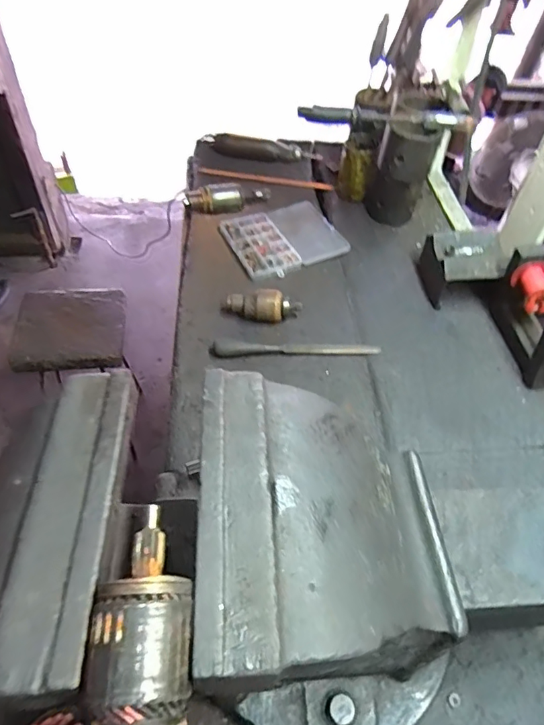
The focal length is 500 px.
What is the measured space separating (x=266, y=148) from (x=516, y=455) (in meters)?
0.857

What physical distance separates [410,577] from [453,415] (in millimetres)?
385

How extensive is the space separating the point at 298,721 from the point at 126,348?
147.7 cm

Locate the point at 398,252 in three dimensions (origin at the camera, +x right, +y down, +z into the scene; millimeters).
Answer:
(244, -213, 938)

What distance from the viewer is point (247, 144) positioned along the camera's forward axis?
1141mm

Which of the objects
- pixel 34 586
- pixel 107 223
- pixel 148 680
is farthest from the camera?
pixel 107 223

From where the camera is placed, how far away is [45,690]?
0.253 m

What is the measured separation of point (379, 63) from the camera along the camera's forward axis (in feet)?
3.170

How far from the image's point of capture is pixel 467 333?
798 millimetres

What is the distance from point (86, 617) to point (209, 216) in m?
0.844

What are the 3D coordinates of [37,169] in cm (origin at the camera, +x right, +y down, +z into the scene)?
(-85.9, -71.2, 181.6)

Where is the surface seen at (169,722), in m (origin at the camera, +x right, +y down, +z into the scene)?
(-0.048, 0.170, 0.246)

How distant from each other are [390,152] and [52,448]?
27.50 inches

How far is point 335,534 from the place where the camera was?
0.328m

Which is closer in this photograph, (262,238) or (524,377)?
(524,377)

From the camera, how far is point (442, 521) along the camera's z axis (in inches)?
17.35

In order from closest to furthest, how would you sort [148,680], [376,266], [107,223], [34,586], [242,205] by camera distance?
[148,680] → [34,586] → [376,266] → [242,205] → [107,223]

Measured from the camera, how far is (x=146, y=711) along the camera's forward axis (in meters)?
0.241

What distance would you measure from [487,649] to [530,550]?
161 millimetres

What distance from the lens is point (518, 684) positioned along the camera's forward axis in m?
0.507

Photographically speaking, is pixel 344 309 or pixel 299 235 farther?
pixel 299 235

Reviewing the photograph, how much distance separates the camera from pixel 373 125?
38.61 inches

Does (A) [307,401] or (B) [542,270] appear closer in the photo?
(A) [307,401]
